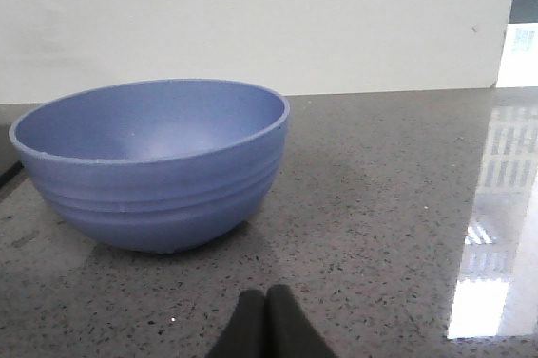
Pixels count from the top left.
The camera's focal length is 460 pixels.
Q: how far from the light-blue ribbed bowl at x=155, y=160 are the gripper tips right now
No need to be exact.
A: 10 cm
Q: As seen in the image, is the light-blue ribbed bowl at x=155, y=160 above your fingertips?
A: yes
